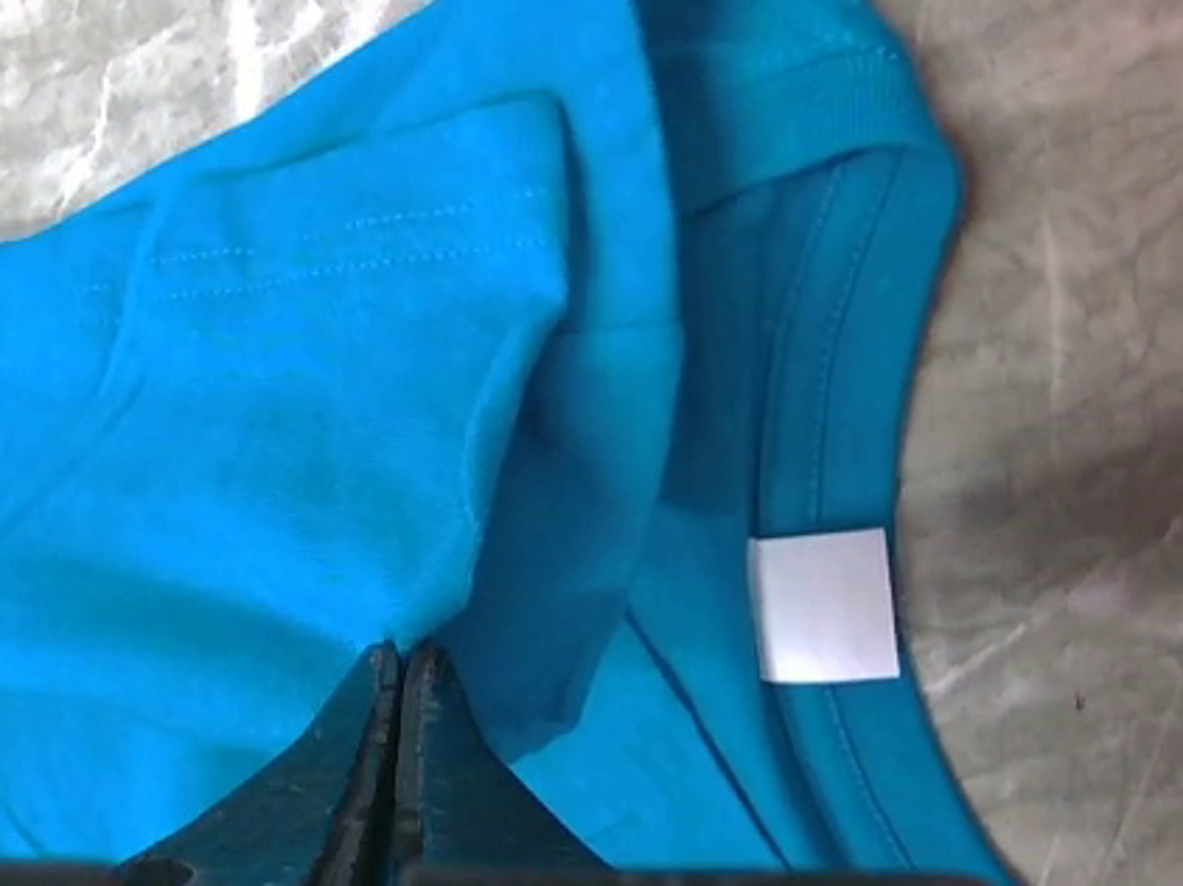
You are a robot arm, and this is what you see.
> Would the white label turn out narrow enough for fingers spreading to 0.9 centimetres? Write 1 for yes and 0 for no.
0
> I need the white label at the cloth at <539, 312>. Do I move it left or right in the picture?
left
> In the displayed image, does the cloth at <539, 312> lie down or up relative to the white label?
up
